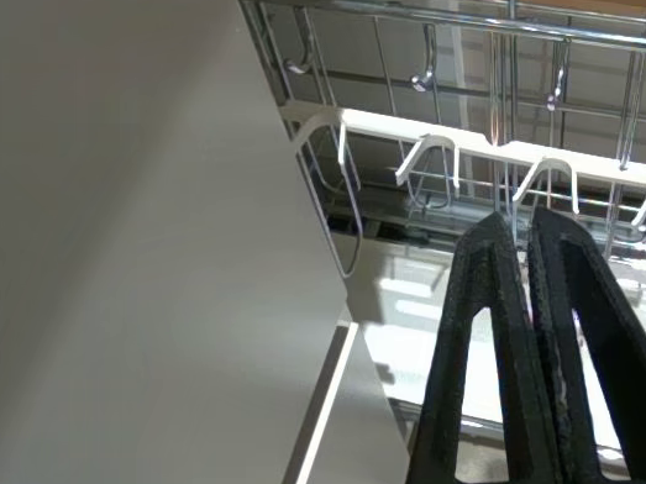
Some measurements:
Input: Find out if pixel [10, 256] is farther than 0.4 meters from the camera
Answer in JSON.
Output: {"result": false}
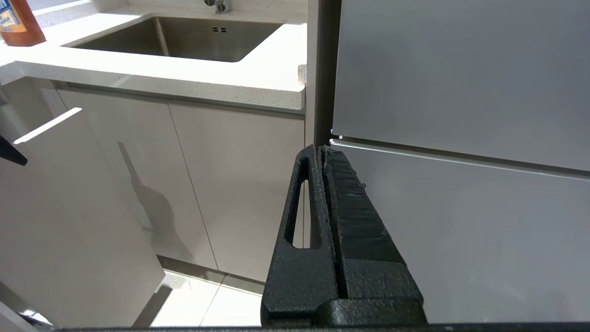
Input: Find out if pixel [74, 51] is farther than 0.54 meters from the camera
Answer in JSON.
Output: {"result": true}
